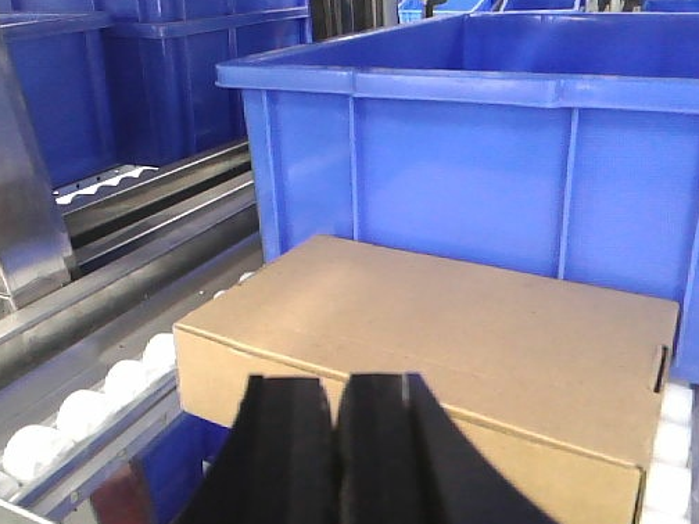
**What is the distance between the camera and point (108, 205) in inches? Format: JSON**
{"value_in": 25.2}

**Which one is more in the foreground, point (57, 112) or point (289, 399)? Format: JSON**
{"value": "point (289, 399)"}

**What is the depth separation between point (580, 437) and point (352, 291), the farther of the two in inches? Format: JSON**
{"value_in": 4.7}

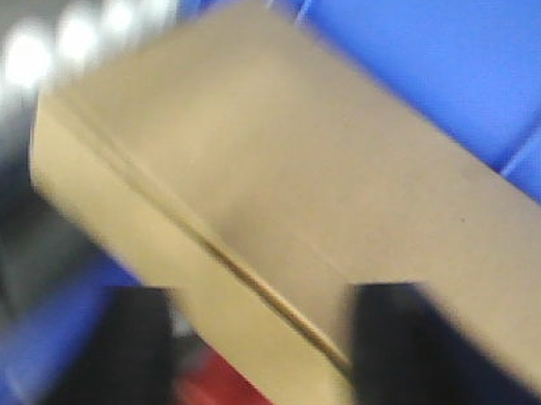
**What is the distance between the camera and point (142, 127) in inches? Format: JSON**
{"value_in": 10.6}

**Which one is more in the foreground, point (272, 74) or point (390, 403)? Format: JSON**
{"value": "point (390, 403)"}

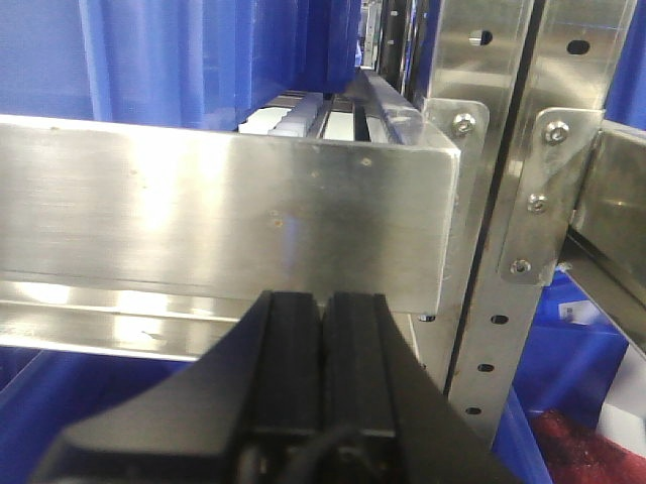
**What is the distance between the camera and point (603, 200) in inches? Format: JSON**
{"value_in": 12.0}

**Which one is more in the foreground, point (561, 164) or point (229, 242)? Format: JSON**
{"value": "point (229, 242)"}

